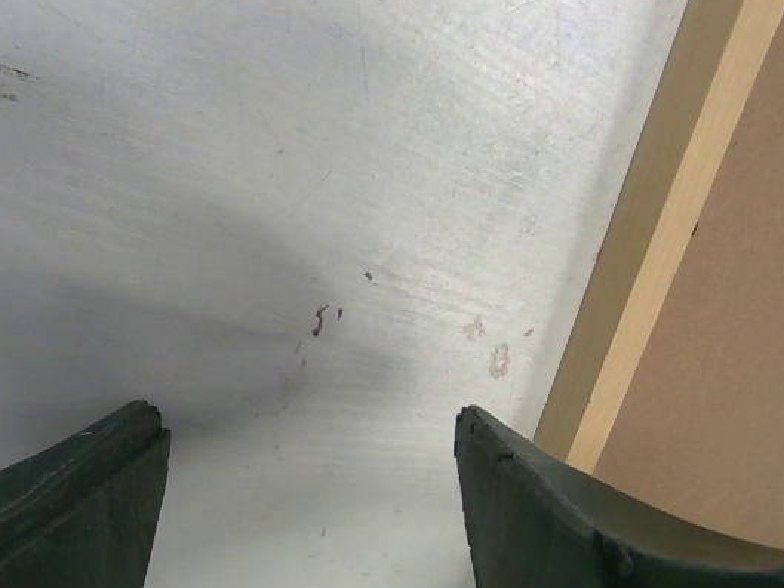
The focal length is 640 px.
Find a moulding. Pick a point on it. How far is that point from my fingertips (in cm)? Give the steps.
Where the fingertips would meet: at (306, 415), depth: about 14.9 cm
Moulding: at (652, 246), depth: about 17.2 cm
Ahead = object depth - fingertip depth = 17.2 - 14.9 = 2.3 cm
Right of the fingertips: about 9.2 cm
Down from the fingertips: about -4.3 cm
Straight-line distance = sqrt(ahead^2 + right^2 + down^2) = sqrt(2.3^2 + 9.2^2 + (-4.3)^2) = 10.4 cm
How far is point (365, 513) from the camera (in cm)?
19.7
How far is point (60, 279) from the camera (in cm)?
12.7
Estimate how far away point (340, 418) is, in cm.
17.5
